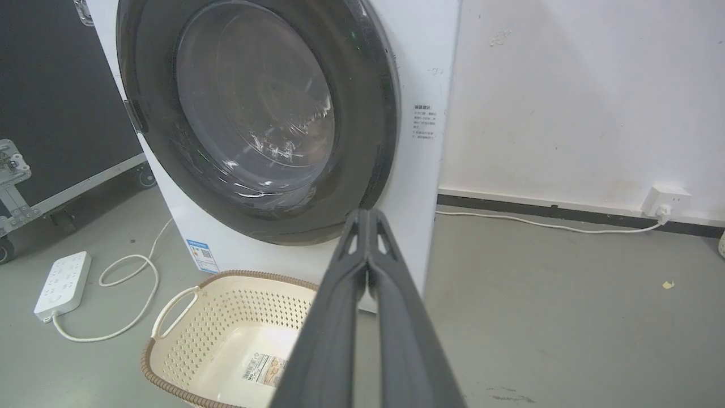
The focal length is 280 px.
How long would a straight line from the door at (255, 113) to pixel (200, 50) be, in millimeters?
roughly 126 millimeters
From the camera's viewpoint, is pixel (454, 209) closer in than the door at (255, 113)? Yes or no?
no
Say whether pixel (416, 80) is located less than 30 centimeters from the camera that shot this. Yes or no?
no
